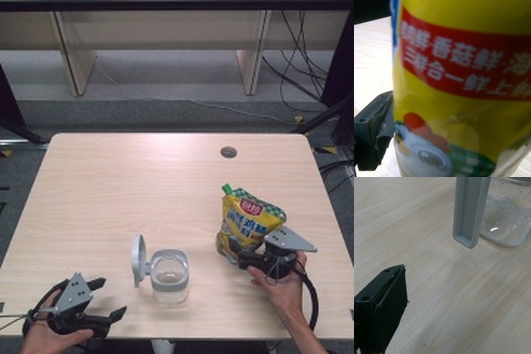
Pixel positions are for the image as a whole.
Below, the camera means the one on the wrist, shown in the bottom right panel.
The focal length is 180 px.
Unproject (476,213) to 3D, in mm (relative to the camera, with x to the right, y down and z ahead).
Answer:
(23, -36, 121)

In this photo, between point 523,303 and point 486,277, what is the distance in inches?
1.43

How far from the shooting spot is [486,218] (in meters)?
0.16

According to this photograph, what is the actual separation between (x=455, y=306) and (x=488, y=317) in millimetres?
26

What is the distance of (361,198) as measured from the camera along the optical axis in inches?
9.11

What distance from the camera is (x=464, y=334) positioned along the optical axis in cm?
12.7

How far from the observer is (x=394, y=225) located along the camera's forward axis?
7.83 inches

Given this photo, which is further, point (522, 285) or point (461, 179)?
point (522, 285)

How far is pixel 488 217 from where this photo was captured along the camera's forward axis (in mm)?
158

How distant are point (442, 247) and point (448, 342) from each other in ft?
0.29

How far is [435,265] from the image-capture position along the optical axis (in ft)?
0.54

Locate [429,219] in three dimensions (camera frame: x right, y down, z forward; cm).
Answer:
(-1.5, -5.2, 20.4)

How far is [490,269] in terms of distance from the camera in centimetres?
16.0

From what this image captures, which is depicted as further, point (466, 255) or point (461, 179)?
point (466, 255)

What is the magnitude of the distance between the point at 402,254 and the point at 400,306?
89mm

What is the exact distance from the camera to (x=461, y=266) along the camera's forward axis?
0.16m

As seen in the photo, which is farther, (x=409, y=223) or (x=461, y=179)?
(x=409, y=223)
